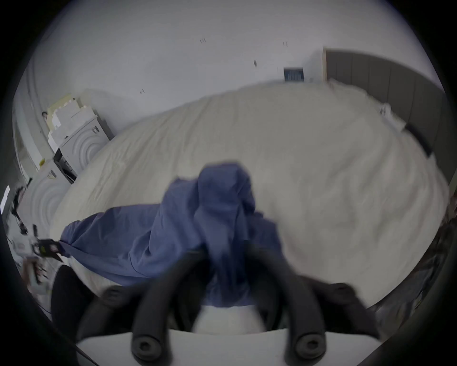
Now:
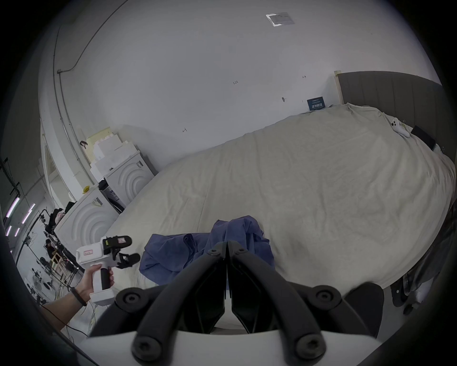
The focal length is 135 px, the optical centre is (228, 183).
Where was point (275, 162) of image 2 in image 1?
[215, 124]
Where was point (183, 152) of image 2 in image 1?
[140, 115]
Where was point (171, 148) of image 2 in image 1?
[128, 111]
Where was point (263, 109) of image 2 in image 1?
[230, 71]
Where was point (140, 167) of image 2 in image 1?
[95, 133]
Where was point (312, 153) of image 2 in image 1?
[266, 117]
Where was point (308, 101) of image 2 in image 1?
[285, 69]
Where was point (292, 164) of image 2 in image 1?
[234, 128]
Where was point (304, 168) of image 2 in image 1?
[246, 133]
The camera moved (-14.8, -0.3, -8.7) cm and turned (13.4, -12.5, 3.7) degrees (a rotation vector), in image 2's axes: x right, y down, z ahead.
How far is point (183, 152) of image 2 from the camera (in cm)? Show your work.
Match in image 1: (140, 115)
Lens distortion: too large to triangulate
Estimated depth ≈ 141.1 cm
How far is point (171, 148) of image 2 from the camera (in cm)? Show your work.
Match in image 1: (128, 111)
Lens distortion: too large to triangulate
Estimated depth ≈ 139.9 cm
